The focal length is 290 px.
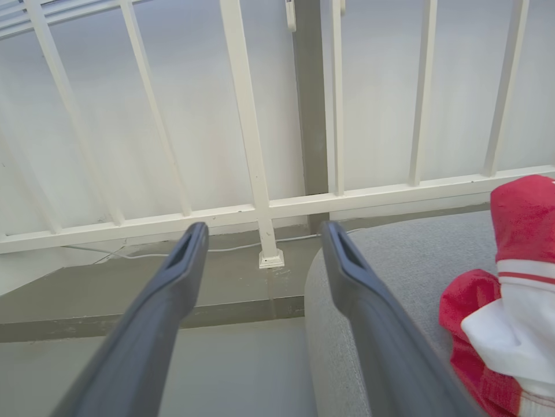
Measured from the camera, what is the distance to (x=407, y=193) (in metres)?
0.71

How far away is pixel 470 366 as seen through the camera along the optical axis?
0.22m

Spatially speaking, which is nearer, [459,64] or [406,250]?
[406,250]

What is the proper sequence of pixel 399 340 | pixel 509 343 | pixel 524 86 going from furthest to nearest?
pixel 524 86
pixel 509 343
pixel 399 340

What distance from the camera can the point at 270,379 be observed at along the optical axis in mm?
576

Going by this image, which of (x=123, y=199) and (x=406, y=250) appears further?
(x=123, y=199)

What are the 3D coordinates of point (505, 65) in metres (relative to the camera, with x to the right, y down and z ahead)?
(0.487, -0.306, 0.622)

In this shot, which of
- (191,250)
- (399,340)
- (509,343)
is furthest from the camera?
(509,343)

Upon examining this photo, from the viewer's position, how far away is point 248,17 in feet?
2.39

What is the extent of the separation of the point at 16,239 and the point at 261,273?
2.284ft

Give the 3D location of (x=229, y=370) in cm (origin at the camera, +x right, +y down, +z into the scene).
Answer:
(-10.2, 34.8, 60.1)

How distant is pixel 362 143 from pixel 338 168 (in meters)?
0.25

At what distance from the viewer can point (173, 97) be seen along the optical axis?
31.68 inches

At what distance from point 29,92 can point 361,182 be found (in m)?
1.02

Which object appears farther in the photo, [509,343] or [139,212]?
[139,212]

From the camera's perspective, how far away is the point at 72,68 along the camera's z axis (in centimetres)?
74.6

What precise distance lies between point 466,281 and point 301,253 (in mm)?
579

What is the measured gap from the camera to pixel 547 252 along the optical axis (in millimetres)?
178

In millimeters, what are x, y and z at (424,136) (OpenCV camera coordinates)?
(328, -161, 659)

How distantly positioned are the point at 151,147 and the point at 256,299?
1.868 feet

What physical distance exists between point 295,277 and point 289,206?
0.18 metres

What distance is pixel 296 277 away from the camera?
734 millimetres

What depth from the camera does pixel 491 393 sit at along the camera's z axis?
0.19m
